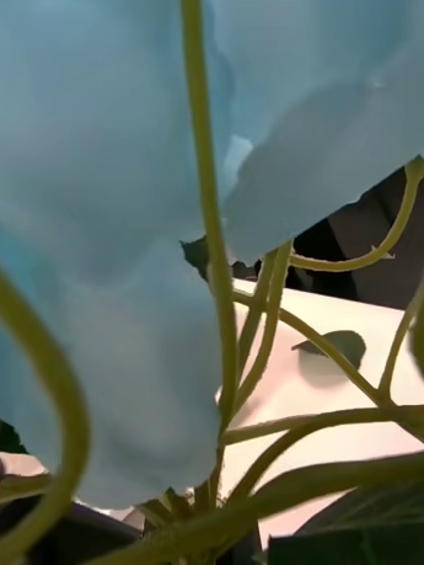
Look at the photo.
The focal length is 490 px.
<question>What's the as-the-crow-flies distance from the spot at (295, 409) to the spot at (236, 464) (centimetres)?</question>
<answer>~9 cm.</answer>
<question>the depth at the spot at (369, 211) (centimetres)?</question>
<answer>~232 cm.</answer>
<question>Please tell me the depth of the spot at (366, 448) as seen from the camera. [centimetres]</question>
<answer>~47 cm.</answer>
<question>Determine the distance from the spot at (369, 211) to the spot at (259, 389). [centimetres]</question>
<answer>~189 cm.</answer>
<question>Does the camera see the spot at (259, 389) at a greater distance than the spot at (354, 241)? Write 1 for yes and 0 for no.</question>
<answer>0</answer>
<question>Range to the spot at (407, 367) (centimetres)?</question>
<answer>~53 cm.</answer>
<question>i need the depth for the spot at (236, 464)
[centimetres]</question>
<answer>~55 cm.</answer>
